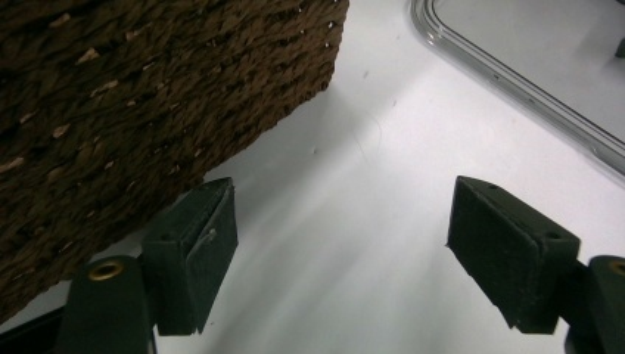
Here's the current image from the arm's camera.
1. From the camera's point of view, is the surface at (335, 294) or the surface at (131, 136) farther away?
The surface at (335, 294) is further away.
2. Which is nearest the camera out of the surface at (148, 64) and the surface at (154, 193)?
It's the surface at (148, 64).
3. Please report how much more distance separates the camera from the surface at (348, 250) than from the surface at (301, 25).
Roughly 2.2cm.
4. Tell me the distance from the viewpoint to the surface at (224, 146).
Its depth is about 12.8cm.
